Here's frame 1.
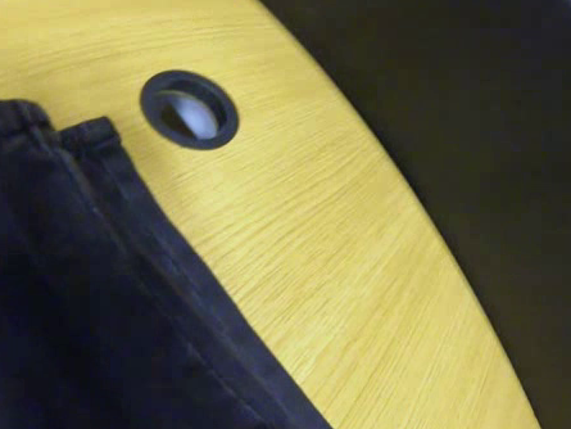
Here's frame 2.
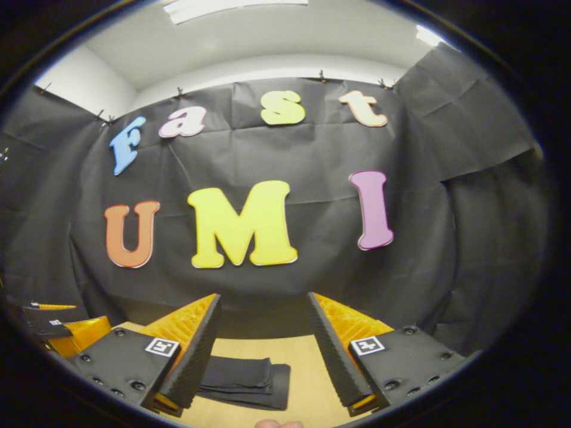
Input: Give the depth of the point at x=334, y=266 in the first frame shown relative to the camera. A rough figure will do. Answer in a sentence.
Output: The camera is separated from the point at x=334, y=266 in the first frame shown by 21 cm.
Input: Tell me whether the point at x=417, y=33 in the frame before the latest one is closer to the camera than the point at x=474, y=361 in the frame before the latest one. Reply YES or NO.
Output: YES.
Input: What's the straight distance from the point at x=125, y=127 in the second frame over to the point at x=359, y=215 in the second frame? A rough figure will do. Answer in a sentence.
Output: The point at x=125, y=127 in the second frame and the point at x=359, y=215 in the second frame are 113 cm apart.
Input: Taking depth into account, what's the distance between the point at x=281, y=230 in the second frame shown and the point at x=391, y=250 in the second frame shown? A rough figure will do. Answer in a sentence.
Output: Measured point to point, the point at x=281, y=230 in the second frame shown and the point at x=391, y=250 in the second frame shown are 45 cm apart.
